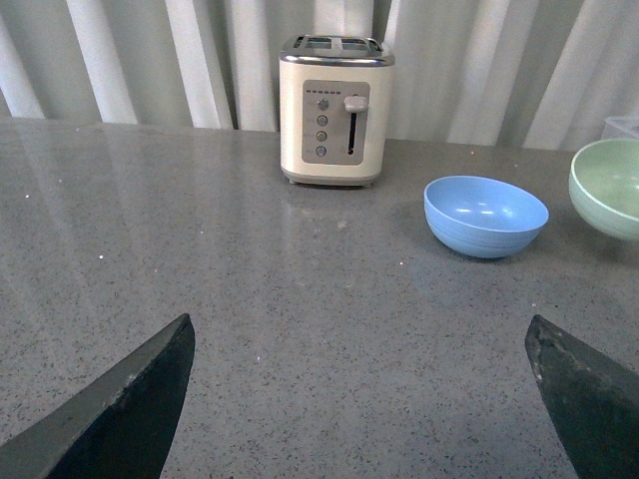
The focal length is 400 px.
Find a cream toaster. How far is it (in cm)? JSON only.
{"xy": [335, 79], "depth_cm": 49.4}
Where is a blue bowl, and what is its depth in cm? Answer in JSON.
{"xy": [482, 217], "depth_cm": 50.6}
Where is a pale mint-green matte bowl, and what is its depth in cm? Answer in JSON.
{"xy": [604, 170], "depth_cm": 47.8}
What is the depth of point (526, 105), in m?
0.752
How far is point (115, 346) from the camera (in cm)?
32.4
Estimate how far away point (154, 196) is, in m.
0.559
